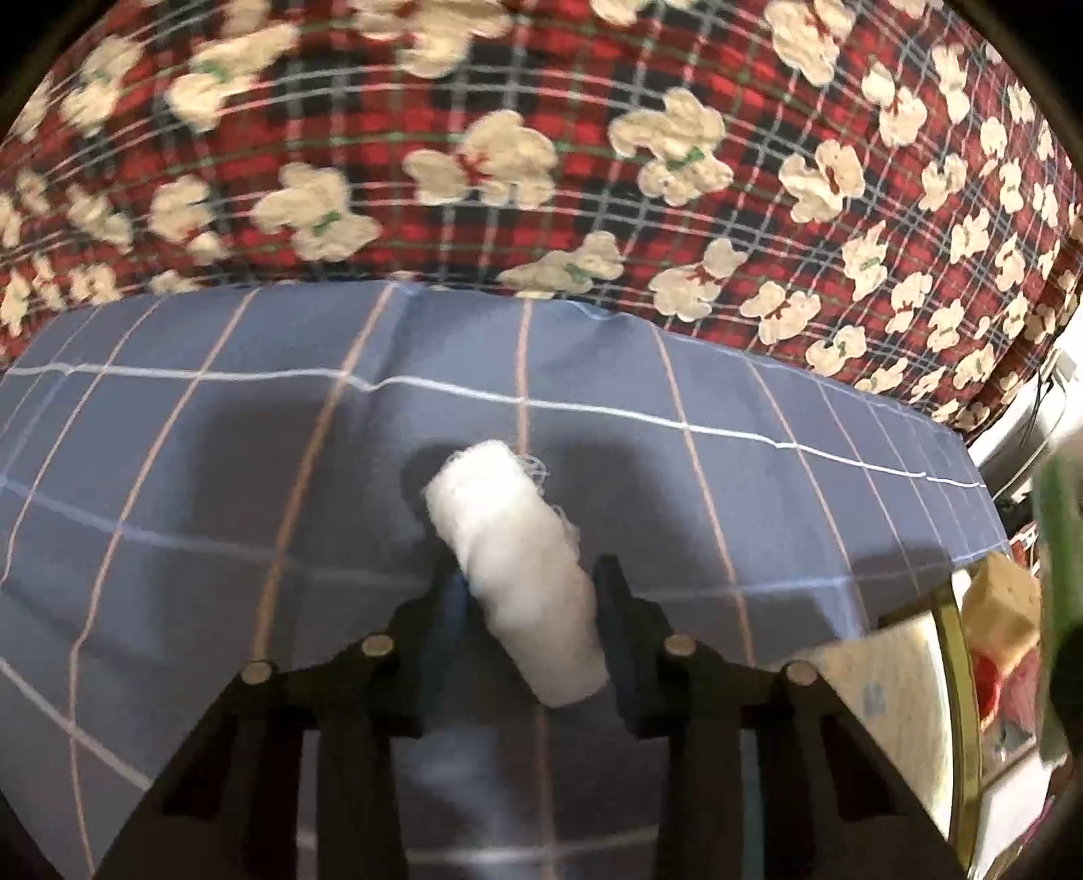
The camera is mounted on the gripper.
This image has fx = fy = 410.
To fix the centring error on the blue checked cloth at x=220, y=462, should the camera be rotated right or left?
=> left
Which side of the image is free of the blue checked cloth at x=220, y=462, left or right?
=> right
